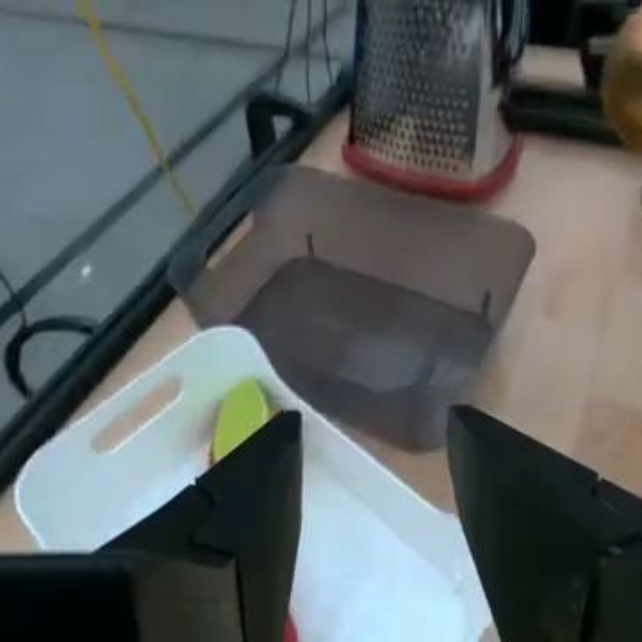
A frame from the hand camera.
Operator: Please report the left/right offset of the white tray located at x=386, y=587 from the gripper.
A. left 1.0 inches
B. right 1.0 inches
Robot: B
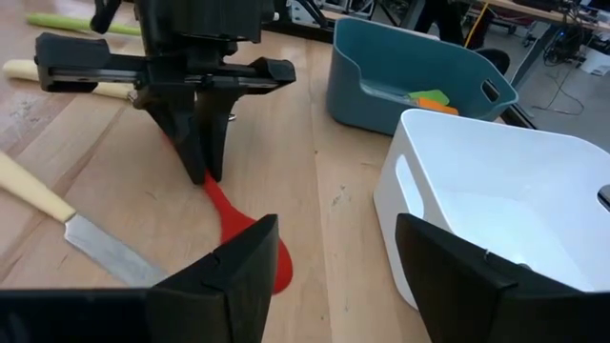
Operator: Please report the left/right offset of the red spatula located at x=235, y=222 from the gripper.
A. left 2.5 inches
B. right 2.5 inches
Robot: A
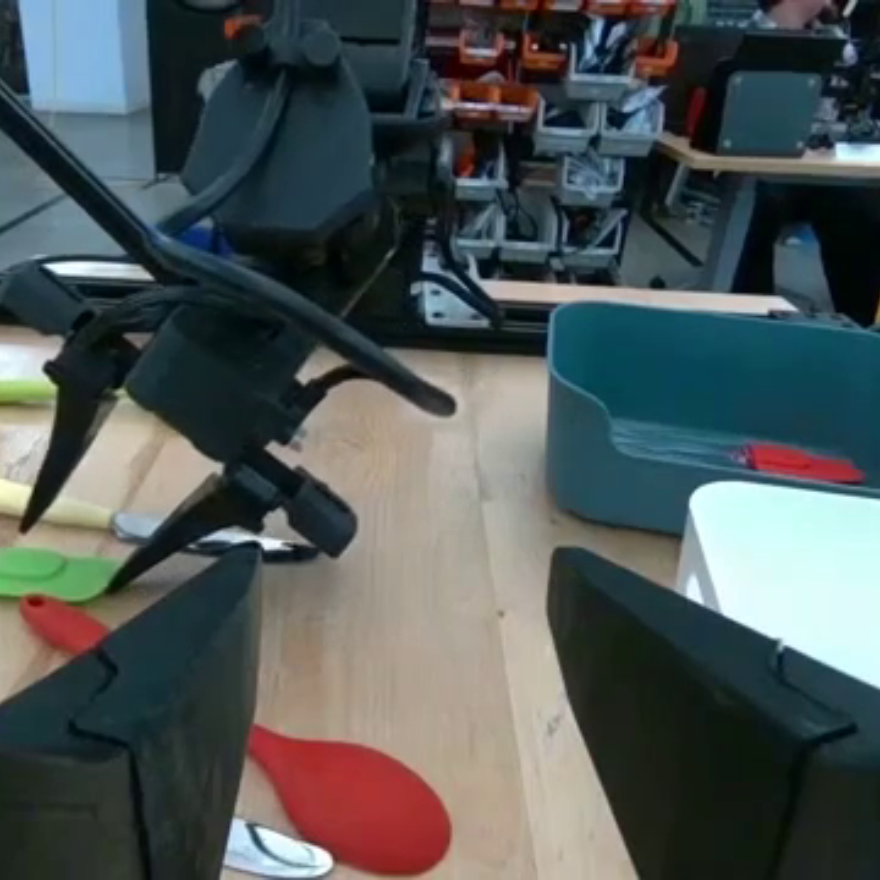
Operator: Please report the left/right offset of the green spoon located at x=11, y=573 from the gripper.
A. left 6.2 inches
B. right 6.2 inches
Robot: A
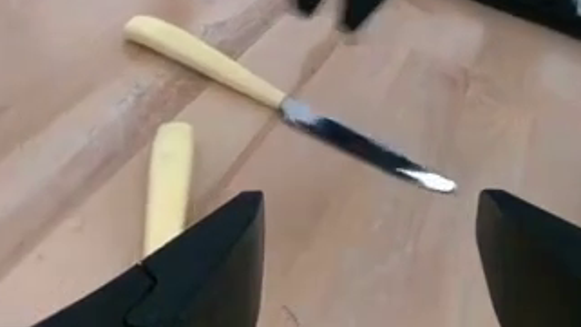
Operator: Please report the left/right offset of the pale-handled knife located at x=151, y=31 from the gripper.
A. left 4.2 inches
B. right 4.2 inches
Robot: A
